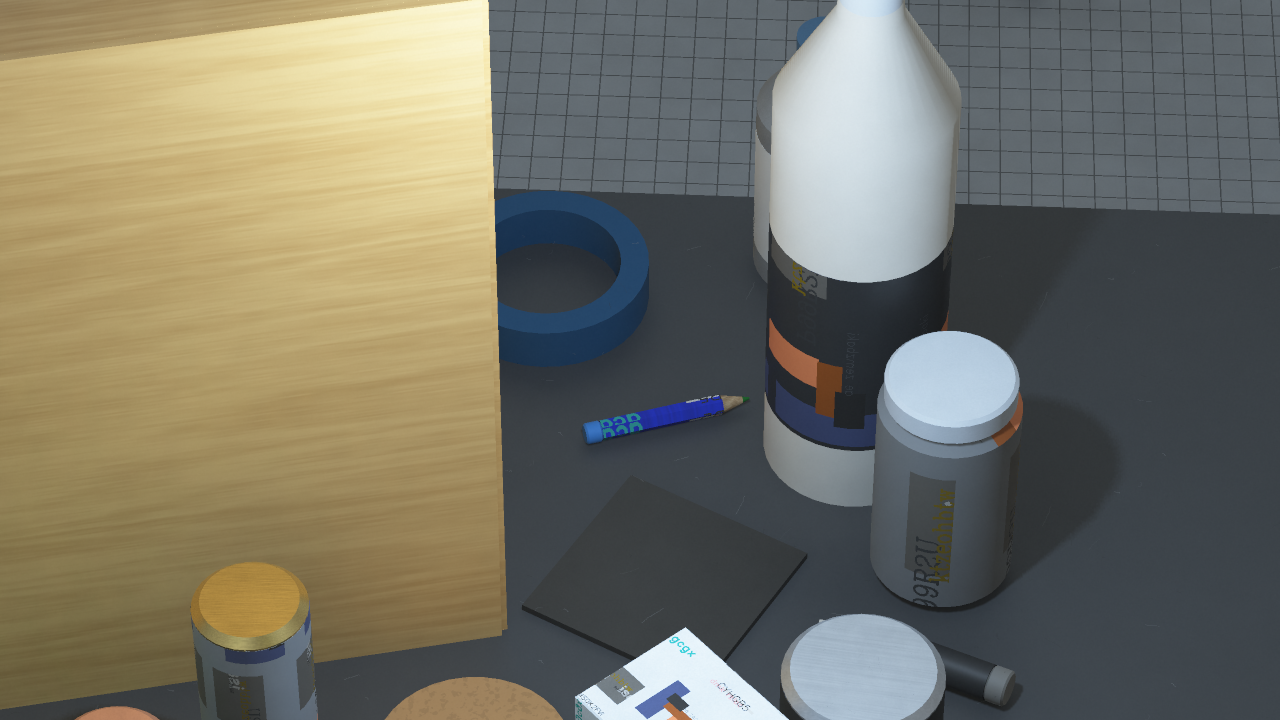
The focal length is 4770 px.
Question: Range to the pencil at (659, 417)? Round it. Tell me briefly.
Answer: The pencil at (659, 417) sits about 2.4 m away.

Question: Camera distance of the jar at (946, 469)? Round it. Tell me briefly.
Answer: 2.2 m.

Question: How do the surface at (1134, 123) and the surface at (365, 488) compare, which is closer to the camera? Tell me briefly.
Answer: Should be the surface at (365, 488).

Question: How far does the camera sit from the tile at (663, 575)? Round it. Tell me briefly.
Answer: The tile at (663, 575) sits about 2.3 m away.

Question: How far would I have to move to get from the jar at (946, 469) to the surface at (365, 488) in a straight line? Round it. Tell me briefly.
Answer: roughly 0.3 m

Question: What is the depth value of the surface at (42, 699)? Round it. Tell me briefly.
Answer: Roughly 2.3 m from the viewpoint.

